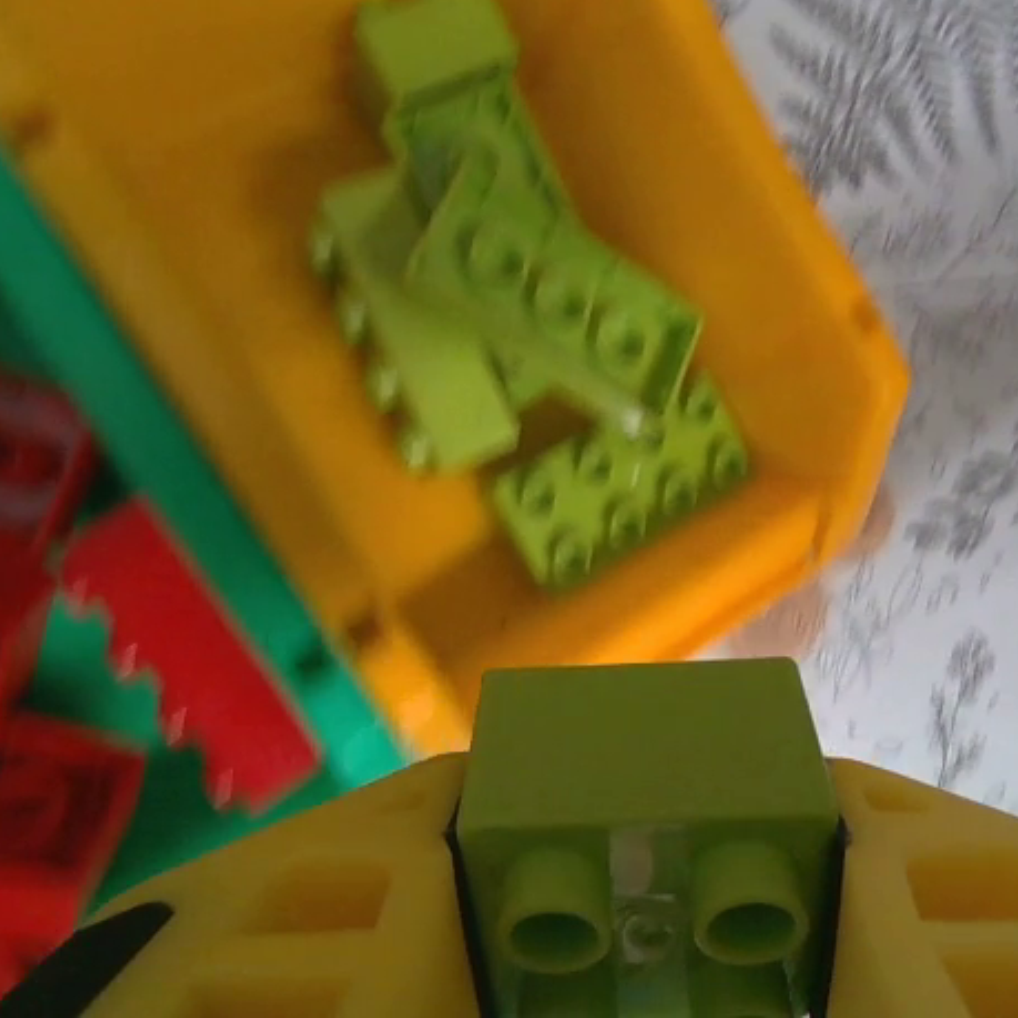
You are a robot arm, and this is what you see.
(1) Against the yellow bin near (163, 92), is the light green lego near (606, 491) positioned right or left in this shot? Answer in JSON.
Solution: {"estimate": "right"}
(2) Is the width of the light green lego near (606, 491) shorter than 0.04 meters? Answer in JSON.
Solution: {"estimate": true}
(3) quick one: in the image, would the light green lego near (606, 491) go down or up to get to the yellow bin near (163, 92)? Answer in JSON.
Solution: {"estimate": "up"}
